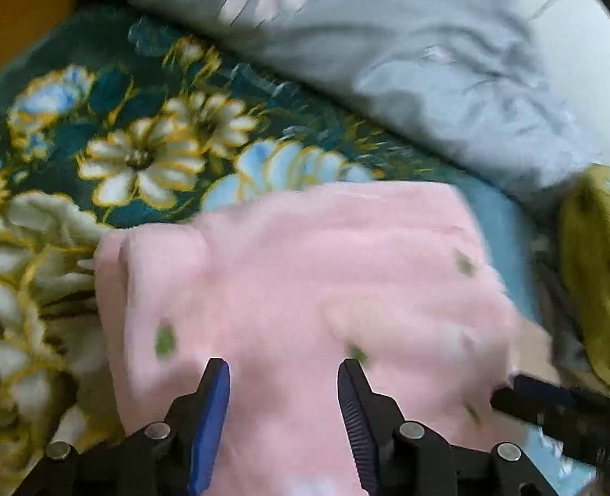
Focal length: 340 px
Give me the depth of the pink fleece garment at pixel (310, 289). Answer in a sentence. The distance between the camera and the pink fleece garment at pixel (310, 289) comes out to 6.7 inches.
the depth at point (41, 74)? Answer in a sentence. The depth of point (41, 74) is 7.8 inches.
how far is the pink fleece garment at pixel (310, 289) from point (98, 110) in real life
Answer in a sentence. Point (98, 110) and the pink fleece garment at pixel (310, 289) are 8.4 inches apart.
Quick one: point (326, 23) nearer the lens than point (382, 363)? no
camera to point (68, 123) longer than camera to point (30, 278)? yes
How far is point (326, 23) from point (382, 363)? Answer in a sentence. The vector from point (326, 23) to point (382, 363) has a length of 12.1 inches.
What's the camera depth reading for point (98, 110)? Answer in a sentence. Measured from the camera, point (98, 110) is 8.2 inches away.
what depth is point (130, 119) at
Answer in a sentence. From the viewpoint of this photo, point (130, 119) is 8.6 inches away.
